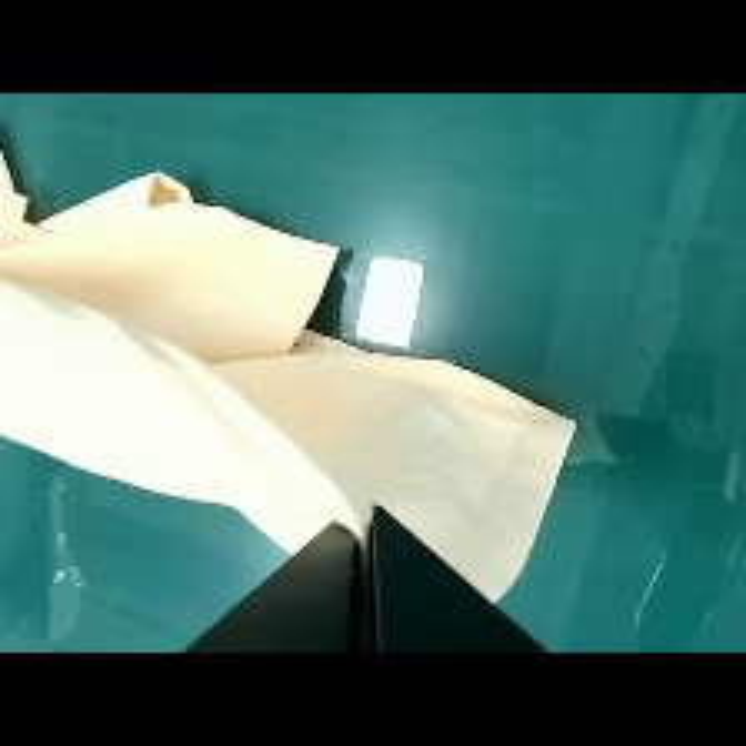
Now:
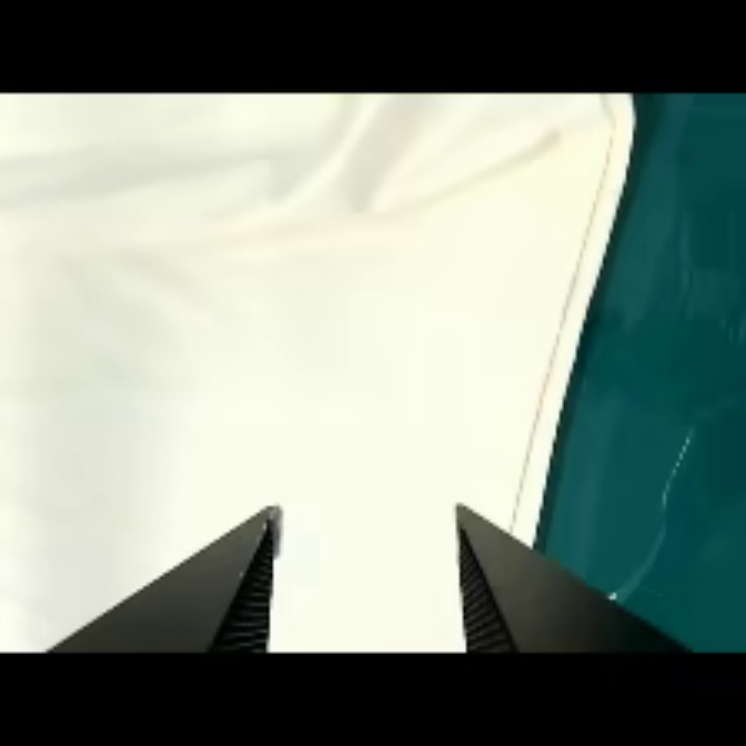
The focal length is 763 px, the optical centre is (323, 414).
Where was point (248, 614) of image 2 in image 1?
on the gripper
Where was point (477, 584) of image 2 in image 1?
on the gripper
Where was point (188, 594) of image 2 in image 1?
on the gripper
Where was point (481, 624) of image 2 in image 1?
on the gripper
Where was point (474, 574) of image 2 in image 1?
on the gripper
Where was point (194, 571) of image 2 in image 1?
on the gripper
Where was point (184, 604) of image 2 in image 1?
on the gripper
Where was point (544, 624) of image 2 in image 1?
on the gripper
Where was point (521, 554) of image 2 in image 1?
on the gripper
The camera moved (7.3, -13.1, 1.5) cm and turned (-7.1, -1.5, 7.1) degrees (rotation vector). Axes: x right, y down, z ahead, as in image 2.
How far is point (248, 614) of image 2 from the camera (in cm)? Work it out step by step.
Match in image 1: it moves with the camera, so can't triangulate
Depth by eye ≈ 14.2 cm
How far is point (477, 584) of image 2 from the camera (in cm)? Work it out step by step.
Match in image 1: it moves with the camera, so can't triangulate
Depth by eye ≈ 15.6 cm
